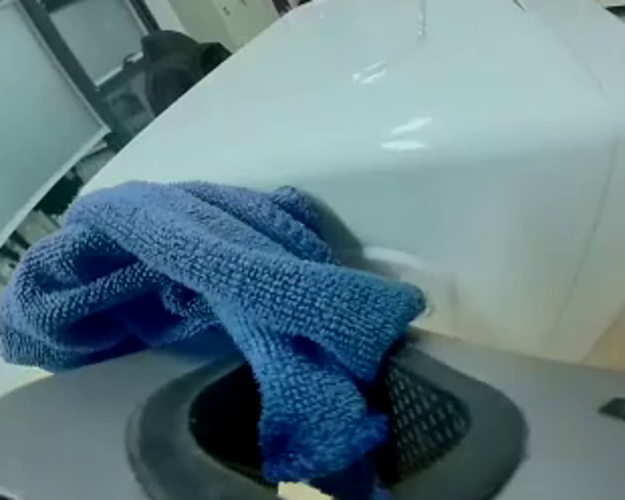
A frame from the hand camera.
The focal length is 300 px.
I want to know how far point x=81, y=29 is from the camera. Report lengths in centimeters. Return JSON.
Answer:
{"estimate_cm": 164.2}
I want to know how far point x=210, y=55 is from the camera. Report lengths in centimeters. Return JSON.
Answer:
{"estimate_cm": 107.8}
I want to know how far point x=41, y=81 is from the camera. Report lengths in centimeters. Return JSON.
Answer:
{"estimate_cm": 152.7}
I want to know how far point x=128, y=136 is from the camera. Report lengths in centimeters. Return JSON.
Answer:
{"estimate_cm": 215.3}
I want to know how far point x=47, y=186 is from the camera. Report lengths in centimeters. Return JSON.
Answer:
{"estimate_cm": 174.1}
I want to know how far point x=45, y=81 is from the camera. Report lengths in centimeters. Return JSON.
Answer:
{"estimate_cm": 155.1}
